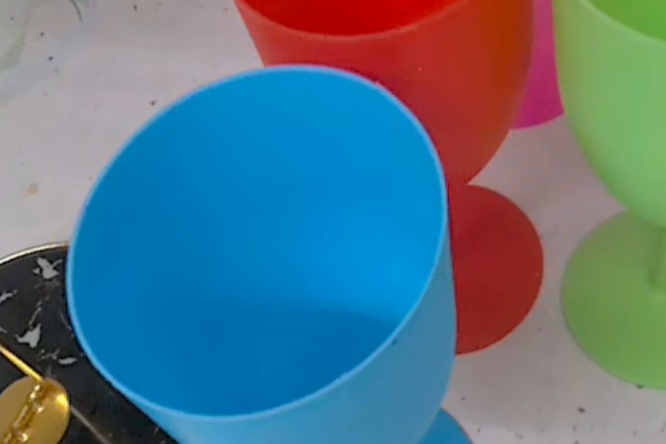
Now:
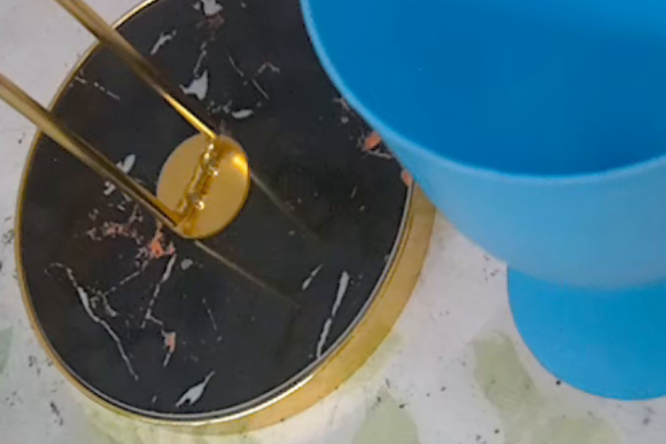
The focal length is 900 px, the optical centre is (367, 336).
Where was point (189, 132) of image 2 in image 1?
[18, 375]
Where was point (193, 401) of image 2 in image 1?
out of view
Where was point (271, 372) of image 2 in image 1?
out of view
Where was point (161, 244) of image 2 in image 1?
out of view
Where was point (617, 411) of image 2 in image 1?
out of view
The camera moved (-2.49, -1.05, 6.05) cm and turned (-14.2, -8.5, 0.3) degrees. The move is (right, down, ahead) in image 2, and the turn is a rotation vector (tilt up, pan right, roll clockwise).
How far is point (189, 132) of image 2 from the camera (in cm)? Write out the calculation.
Same point in image 1: (18, 375)
Lens distortion: small, but non-square pixels can throw off triangulation
Depth by eye ≈ 31.5 cm
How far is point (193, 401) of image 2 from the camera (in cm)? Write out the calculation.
Same point in image 1: out of view, so can't triangulate
Depth by eye ≈ 29.1 cm
